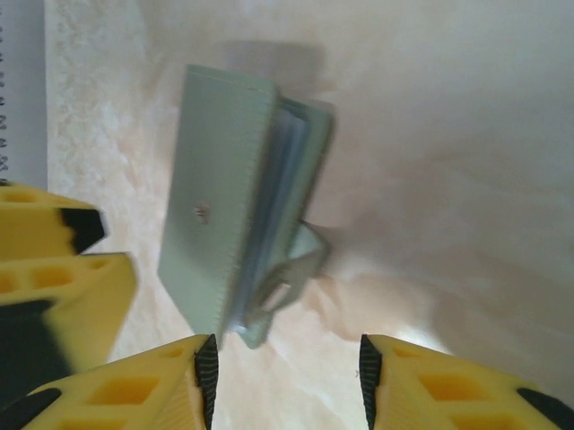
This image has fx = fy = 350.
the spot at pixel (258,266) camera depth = 13.2 centimeters
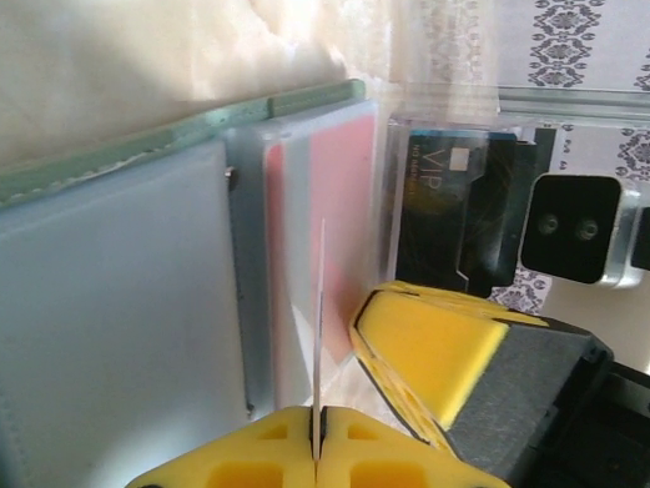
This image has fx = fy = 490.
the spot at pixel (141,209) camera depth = 8.2 centimeters
